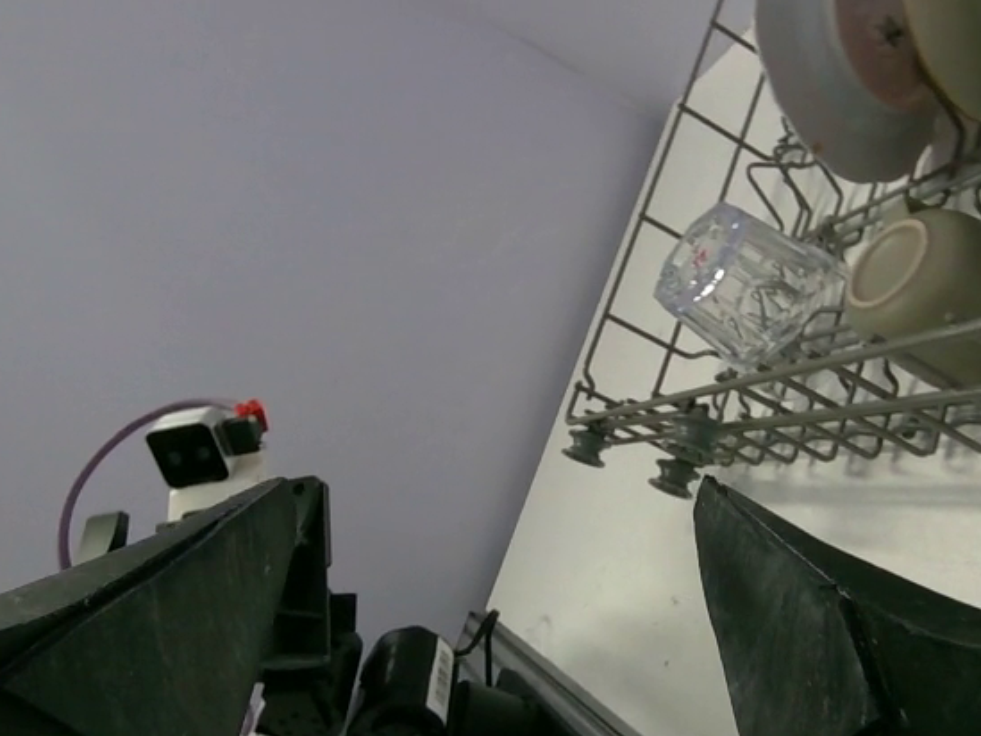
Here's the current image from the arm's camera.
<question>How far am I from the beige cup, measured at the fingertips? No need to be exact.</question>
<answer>I estimate 21 cm.</answer>
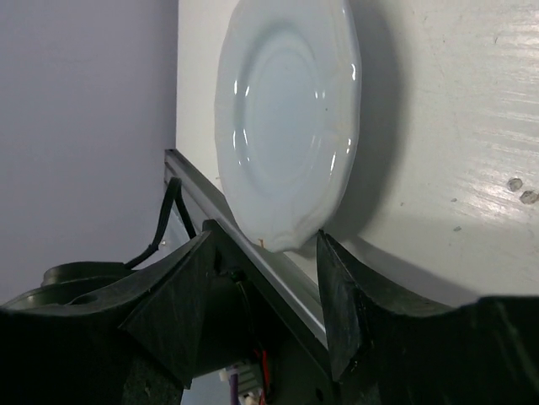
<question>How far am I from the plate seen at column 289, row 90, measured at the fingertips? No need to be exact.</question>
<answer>I estimate 8 cm.</answer>
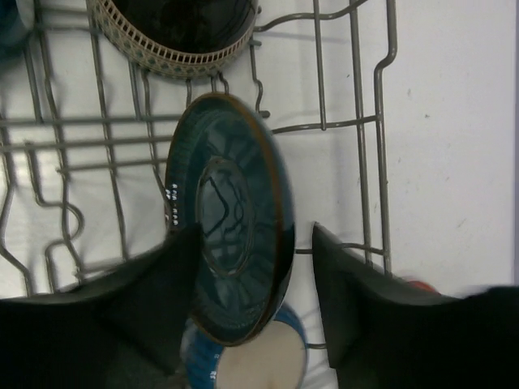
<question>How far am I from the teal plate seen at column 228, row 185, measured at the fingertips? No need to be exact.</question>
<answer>I estimate 3 cm.</answer>
